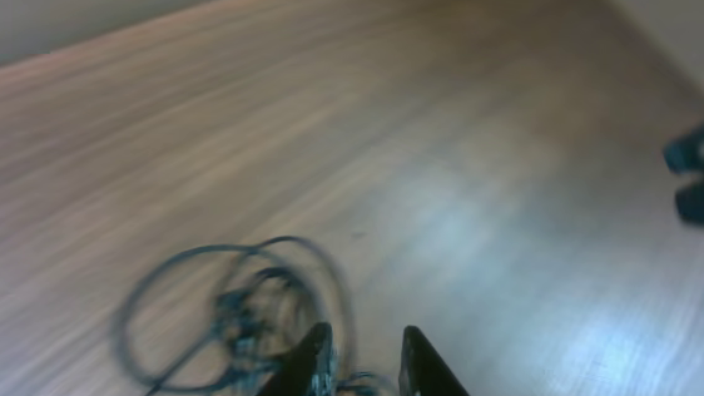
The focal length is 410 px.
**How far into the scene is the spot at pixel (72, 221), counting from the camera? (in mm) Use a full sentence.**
The spot at pixel (72, 221) sits 308 millimetres from the camera.

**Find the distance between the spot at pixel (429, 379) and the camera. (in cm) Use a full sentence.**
The z-distance from the camera to the spot at pixel (429, 379) is 6.7 centimetres.

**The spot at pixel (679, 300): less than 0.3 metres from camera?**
No

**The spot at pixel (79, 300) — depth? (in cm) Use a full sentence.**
Relative to the camera, the spot at pixel (79, 300) sits at a depth of 28.9 centimetres.

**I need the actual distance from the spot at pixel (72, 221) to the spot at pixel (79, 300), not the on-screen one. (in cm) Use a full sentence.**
The spot at pixel (79, 300) lies at a distance from the spot at pixel (72, 221) of about 6.0 centimetres.

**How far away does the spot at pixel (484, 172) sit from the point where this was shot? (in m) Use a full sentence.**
The estimated depth of the spot at pixel (484, 172) from the camera is 0.453 metres.

